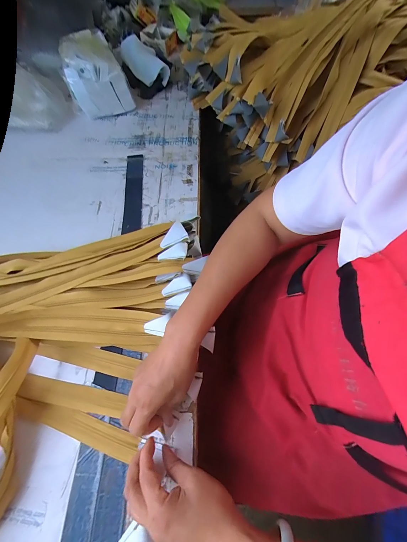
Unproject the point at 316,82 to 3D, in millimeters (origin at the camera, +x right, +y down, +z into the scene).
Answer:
(264, -442, 570)

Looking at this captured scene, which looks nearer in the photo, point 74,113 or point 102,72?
point 102,72

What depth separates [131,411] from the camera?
304 mm

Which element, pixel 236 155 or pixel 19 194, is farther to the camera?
pixel 236 155

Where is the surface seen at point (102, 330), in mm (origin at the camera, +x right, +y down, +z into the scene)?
(-160, 96, 388)

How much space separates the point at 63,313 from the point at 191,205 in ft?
1.033

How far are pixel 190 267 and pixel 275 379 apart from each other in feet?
0.732

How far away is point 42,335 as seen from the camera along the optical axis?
15.00 inches

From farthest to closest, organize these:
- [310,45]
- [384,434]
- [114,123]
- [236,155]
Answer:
[236,155] > [114,123] > [310,45] > [384,434]

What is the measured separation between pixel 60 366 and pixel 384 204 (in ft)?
1.575

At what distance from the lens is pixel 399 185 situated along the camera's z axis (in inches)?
7.15

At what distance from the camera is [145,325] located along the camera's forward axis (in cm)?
38.5

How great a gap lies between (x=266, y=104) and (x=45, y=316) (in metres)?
0.579

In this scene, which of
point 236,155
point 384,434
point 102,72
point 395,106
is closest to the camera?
point 395,106

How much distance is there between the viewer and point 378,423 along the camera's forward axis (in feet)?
0.887

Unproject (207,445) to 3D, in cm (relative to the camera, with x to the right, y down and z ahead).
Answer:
(0.7, 28.2, 39.3)

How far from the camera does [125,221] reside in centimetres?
50.4

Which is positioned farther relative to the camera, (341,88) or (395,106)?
(341,88)

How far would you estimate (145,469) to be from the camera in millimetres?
277

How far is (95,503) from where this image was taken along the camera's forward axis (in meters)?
0.322

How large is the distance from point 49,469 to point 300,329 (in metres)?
0.406

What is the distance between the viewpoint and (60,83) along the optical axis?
617mm

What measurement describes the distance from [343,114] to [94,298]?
70.2 cm
